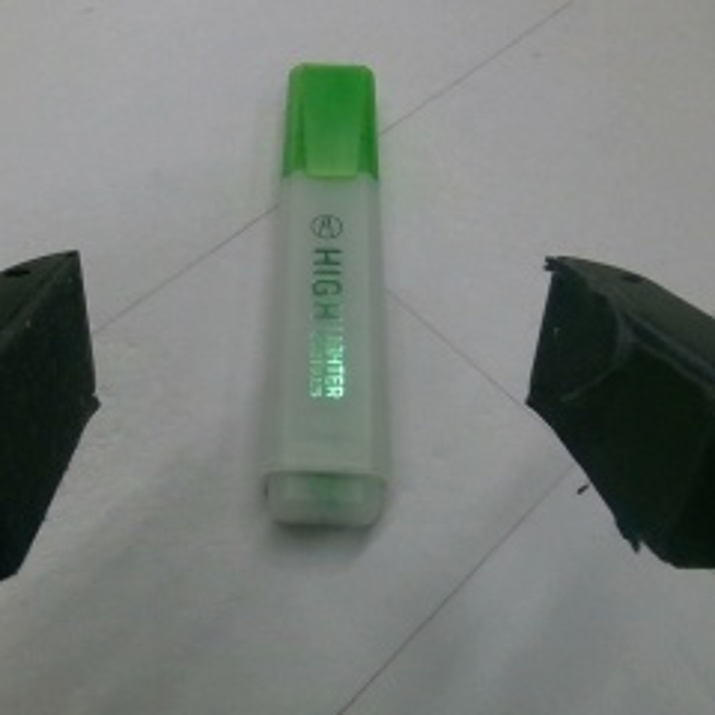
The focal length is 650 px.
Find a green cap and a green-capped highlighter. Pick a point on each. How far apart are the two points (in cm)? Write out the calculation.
Green cap: pixel (329, 126), depth ≈ 16.2 cm
Green-capped highlighter: pixel (326, 421), depth ≈ 12.6 cm
Difference across the image ≈ 7.1 cm
Depth difference = 16.2 − 12.6 = 3.6 cm
Total distance = √(difference across the image² + depth difference²) = √(7.1² + 3.6²) = 8.0 cm
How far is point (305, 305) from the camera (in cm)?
13.9
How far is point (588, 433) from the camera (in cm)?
9.2
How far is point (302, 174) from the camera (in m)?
0.155
